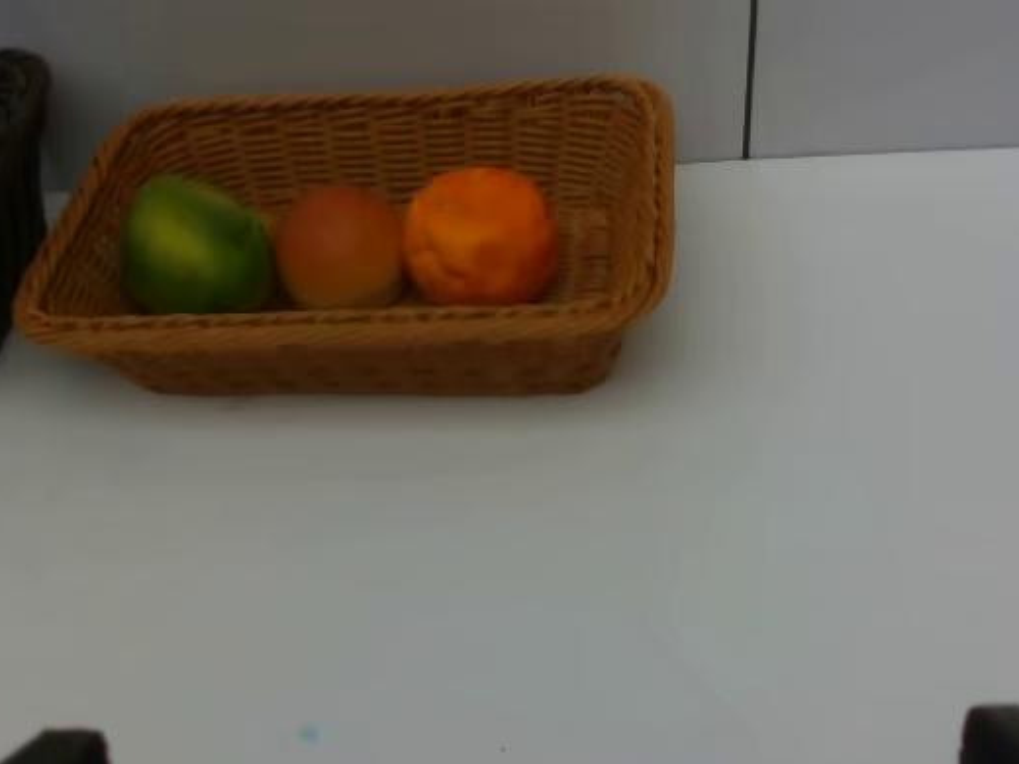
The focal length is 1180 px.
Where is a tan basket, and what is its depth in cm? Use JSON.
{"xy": [594, 138], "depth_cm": 62.9}
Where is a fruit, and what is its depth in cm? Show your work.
Position in the image: (481, 230)
Opposite edges: (406, 237), (557, 237)
Apparent size = 557 − 406 = 151 px
Actual size ≈ 7.1 cm
Depth = focal length × actual size / apparent size = 1180 × 7.1 / 151 = 55.5 cm
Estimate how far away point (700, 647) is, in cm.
44.7
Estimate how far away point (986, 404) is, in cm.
52.1
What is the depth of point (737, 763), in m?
0.412
